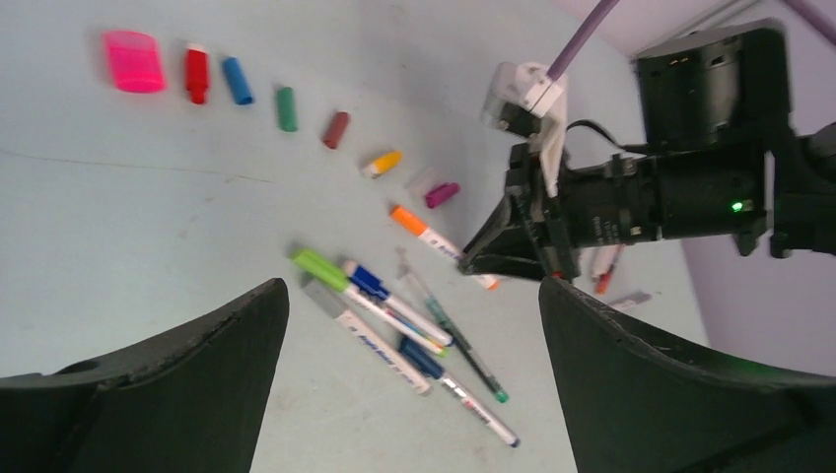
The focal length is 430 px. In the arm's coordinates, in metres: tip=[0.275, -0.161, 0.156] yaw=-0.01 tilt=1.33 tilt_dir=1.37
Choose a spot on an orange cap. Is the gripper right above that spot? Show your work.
Orange cap: pixel (401, 216)
Spot straight below the gripper: (263, 338)
Gap right in the image ≈ 0.096 m
Gap up in the image ≈ 0.105 m
Image right, in the arm's axes = (cos(yaw), sin(yaw)) = (cos(-0.01), sin(-0.01)) = (1.000, -0.010)
Image up, in the arm's axes = (-sin(yaw), cos(yaw)) = (0.010, 1.000)
Move = gap right × image right + gap up × image up = 0.096 × (1.000, -0.010) + 0.105 × (0.010, 1.000) = (0.097, 0.104) m
New position = tip + move = (0.275, -0.161) + (0.097, 0.104) = (0.372, -0.057) m
Length of the move = √(0.097² + 0.104²) = 0.142 m
Lined up (within 0.02 m)? 0.142 ≥ 0.02, so no
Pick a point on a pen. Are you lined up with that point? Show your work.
Pen: pixel (410, 350)
Spot straight below the gripper: (263, 338)
Gap right in the image ≈ 0.106 m
Gap up in the image ≈ 0.000 m
Image right, in the arm's axes = (cos(yaw), sin(yaw)) = (cos(-0.01), sin(-0.01)) = (1.000, -0.010)
Image up, in the arm's axes = (-sin(yaw), cos(yaw)) = (0.010, 1.000)
Move = gap right × image right + gap up × image up = 0.106 × (1.000, -0.010) + 0.000 × (0.010, 1.000) = (0.106, -0.001) m
New position = tip + move = (0.275, -0.161) + (0.106, -0.001) = (0.381, -0.162) m
Length of the move = √(0.106² + (-0.001)²) = 0.106 m
Lined up (within 0.02 m)? 0.106 ≥ 0.02, so no
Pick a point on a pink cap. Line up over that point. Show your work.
Pink cap: pixel (131, 49)
Spot straight below the gripper: (263, 338)
Gap right in the image ≈ -0.104 m
Gap up in the image ≈ 0.154 m
Image right, in the arm's axes = (cos(yaw), sin(yaw)) = (cos(-0.01), sin(-0.01)) = (1.000, -0.010)
Image up, in the arm's axes = (-sin(yaw), cos(yaw)) = (0.010, 1.000)
Move = gap right × image right + gap up × image up = -0.104 × (1.000, -0.010) + 0.154 × (0.010, 1.000) = (-0.102, 0.155) m
New position = tip + move = (0.275, -0.161) + (-0.102, 0.155) = (0.173, -0.006) m
Length of the move = √((-0.102)² + 0.155²) = 0.186 m
Lined up before the move (within 0.02 m)? 0.186 ≥ 0.02, so no
